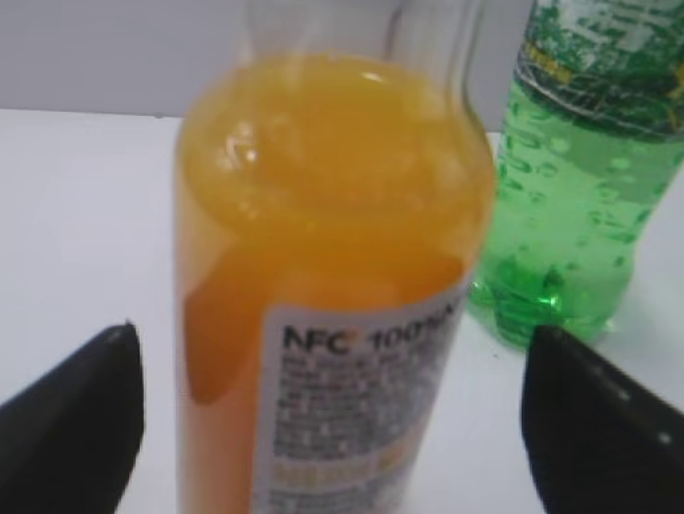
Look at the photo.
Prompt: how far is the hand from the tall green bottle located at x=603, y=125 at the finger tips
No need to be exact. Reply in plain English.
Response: Distance from the fingertips to the tall green bottle located at x=603, y=125: 13 centimetres.

